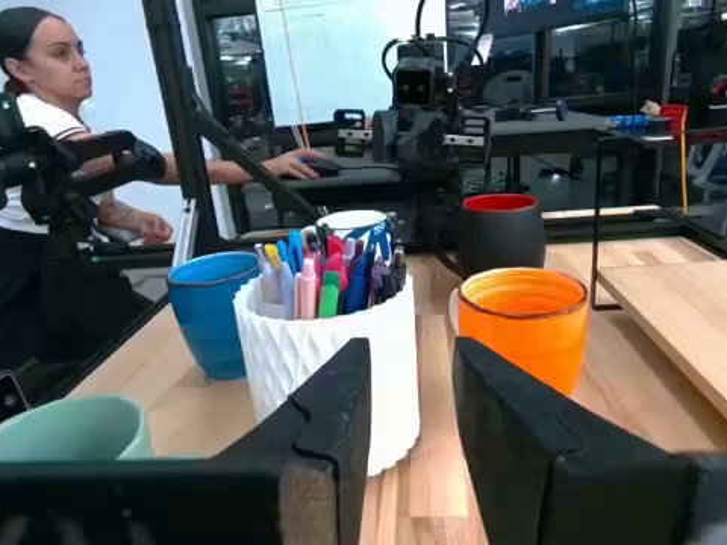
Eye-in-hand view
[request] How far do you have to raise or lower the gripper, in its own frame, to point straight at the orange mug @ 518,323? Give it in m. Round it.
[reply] Down 0.08 m.
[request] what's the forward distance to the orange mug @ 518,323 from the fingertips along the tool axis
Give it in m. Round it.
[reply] 0.18 m.
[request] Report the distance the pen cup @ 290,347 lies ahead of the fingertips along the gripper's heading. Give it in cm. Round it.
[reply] 15 cm.
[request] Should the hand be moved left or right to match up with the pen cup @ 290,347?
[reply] Left.
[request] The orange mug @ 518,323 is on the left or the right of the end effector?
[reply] Right.
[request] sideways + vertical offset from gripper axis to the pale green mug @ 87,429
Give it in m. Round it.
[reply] Left 0.17 m / down 0.12 m.
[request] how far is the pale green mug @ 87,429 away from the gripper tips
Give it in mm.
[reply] 246 mm.
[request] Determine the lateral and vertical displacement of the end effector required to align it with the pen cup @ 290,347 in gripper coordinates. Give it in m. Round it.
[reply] Left 0.06 m / down 0.08 m.
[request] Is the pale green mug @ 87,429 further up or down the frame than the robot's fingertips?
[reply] Down.
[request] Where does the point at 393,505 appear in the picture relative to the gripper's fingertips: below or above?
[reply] Below.
